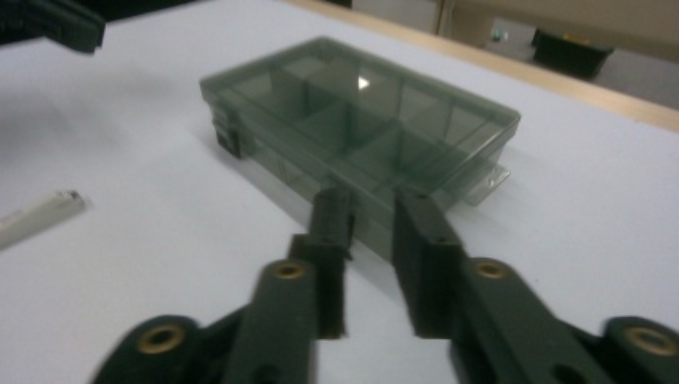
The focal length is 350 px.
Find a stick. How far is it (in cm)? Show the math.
Location: (39, 216)
Opposite edges: (35, 205), (46, 228)
Span in pixels = √((46 - 35)² + (228 - 205)²) = 25 px
Actual span ≈ 1.6 cm
Depth = focal length · actual span / span in pixels = 350 · 1.6 / 25 = 22.4 cm
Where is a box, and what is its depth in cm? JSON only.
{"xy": [361, 132], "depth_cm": 25.7}
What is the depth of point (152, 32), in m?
0.454
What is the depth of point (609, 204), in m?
0.239
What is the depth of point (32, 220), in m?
0.215
